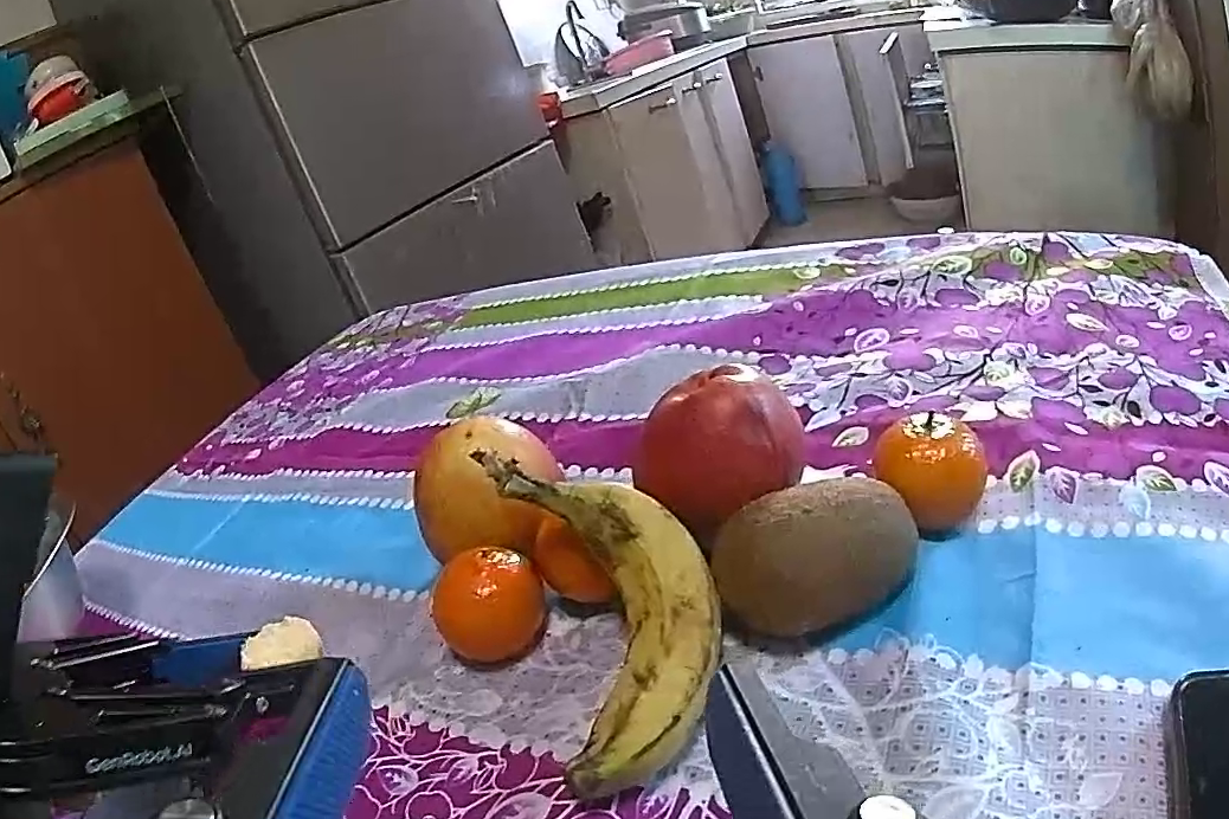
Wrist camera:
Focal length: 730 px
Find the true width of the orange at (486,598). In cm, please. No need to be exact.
4 cm.
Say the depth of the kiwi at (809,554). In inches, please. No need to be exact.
9 in.
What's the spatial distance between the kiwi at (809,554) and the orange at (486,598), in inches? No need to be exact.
5 in.
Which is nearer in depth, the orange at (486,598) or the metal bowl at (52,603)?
The orange.
